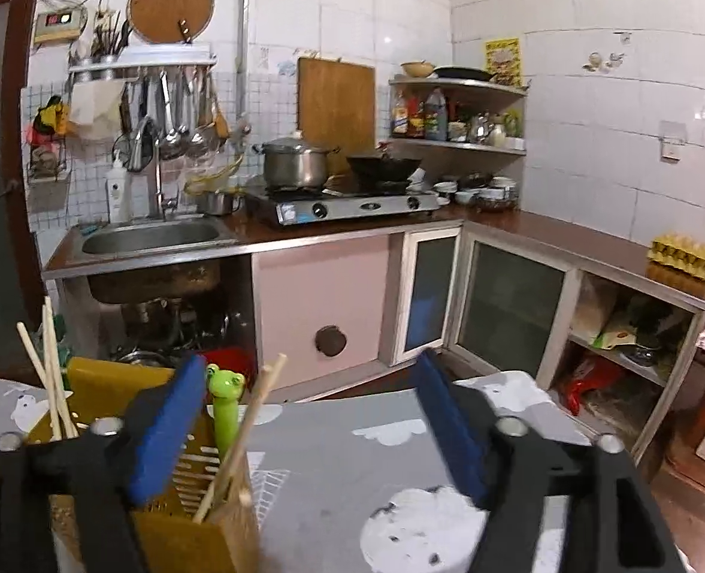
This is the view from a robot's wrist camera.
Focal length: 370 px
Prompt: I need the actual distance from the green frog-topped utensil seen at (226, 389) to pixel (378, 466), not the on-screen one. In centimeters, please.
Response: 21.8 cm.

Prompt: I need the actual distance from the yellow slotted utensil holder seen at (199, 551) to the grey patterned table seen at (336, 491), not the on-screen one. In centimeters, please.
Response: 17.2 cm.

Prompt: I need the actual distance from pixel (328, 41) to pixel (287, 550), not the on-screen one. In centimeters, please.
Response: 185.9 cm.

